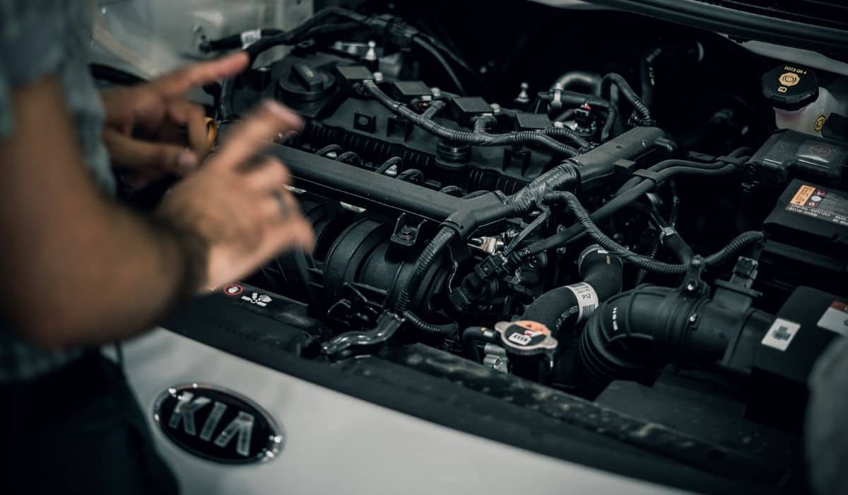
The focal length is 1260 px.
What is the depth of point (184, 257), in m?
0.95
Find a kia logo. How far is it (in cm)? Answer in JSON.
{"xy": [216, 423], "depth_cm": 115.9}
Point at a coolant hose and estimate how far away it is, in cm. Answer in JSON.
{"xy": [580, 293], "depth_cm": 142.1}
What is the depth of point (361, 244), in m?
1.45
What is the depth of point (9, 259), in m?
0.90
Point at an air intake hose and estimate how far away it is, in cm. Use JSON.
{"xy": [664, 330], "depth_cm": 130.8}
